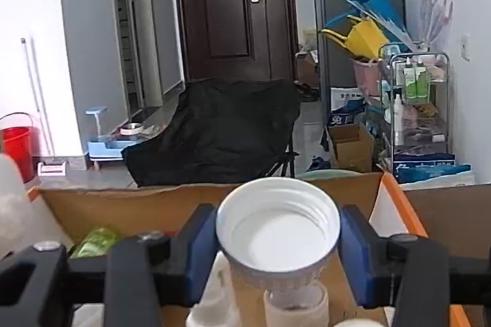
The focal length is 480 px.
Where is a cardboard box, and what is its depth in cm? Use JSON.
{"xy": [350, 142], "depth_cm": 221.7}
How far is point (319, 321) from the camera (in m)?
0.31
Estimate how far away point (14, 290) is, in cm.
7.5
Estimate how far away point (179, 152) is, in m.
1.68
